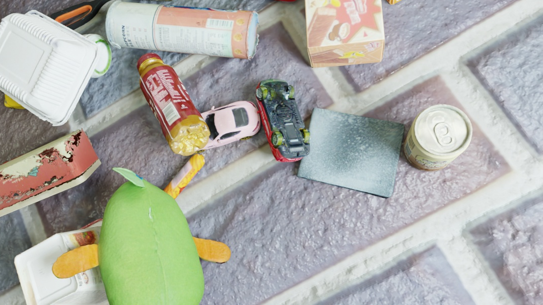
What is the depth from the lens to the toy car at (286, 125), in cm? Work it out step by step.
Edges: (268, 79), (297, 160)
Real size parallel to the image plane ~ 11.5 cm
Size in pixels = sqrt((297 - 268)**2 + (160 - 79)**2) = 86 px
Focal length ~ 460 px
Distance from the camera = focal length * real size / size in pixels = 460 * 11.5 / 86 = 61.5 cm
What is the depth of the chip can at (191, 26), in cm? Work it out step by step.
Edges: (105, 23), (257, 35)
Real size parallel to the image plane ~ 22.3 cm
Size in pixels = sqrt((257 - 105)**2 + (35 - 23)**2) = 152 px
Distance from the camera = focal length * real size / size in pixels = 460 * 22.3 / 152 = 67.5 cm
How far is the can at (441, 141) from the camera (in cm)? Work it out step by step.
Edges: (405, 139), (471, 139)
Real size parallel to the image plane ~ 7.6 cm
Size in pixels = 471 - 405 = 66 px
Distance from the camera = focal length * real size / size in pixels = 460 * 7.6 / 66 = 53.0 cm
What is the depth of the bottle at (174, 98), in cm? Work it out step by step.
Edges: (146, 53), (196, 152)
Real size parallel to the image plane ~ 15.6 cm
Size in pixels = sqrt((196 - 146)**2 + (152 - 53)**2) = 111 px
Distance from the camera = focal length * real size / size in pixels = 460 * 15.6 / 111 = 64.6 cm
